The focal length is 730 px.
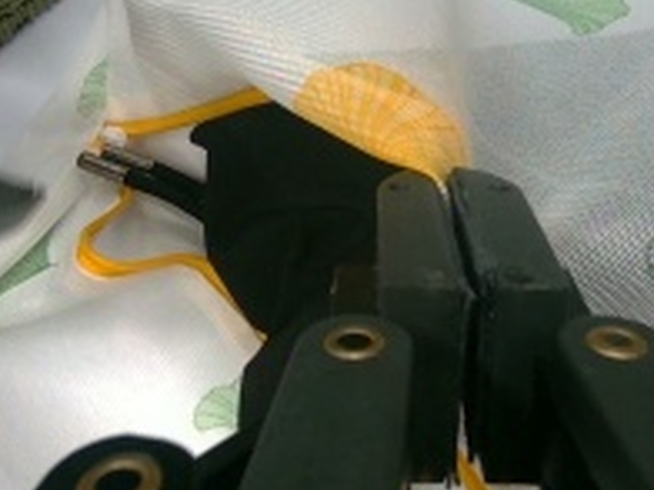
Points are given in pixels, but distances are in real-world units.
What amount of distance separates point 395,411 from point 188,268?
0.610 feet

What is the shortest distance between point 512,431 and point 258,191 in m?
0.126

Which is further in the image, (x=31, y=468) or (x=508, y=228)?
(x=31, y=468)

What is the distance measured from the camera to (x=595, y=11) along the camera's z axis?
0.807ft

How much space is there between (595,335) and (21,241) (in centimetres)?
22.9

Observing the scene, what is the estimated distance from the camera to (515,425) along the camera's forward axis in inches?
3.24

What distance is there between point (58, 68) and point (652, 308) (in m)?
0.235

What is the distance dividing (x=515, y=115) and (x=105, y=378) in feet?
0.509

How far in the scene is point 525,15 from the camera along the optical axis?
0.820ft

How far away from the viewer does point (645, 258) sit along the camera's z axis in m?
0.202

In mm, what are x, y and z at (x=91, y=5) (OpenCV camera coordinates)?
(-97, -100, 300)

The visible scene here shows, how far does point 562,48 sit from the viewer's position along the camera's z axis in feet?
0.795

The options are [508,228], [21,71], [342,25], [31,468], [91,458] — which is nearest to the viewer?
[91,458]

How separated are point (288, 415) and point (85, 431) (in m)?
0.185

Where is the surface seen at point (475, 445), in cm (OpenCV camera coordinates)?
(1.8, 2.3, 8.6)

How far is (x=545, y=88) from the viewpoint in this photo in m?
0.236

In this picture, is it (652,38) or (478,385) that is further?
(652,38)

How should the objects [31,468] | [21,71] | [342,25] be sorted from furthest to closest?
[21,71] → [31,468] → [342,25]

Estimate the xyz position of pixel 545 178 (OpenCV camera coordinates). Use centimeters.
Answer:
(6.7, -2.0, 21.6)

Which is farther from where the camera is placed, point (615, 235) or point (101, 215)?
point (101, 215)

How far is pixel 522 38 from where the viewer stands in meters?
0.246

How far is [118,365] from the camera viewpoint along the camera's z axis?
9.31 inches

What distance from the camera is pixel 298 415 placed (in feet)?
0.211
